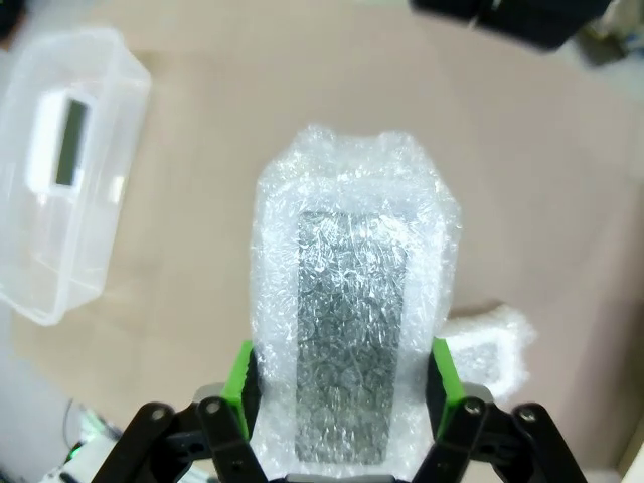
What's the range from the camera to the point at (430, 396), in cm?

Roughly 11.9 cm from the viewpoint.

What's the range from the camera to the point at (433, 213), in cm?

Roughly 11.1 cm from the viewpoint.

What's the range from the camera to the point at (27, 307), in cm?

Roughly 31.2 cm from the viewpoint.

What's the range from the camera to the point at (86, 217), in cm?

Roughly 32.4 cm from the viewpoint.

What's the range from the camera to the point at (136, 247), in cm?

Roughly 39.8 cm from the viewpoint.

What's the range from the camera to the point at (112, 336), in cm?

Roughly 40.8 cm from the viewpoint.

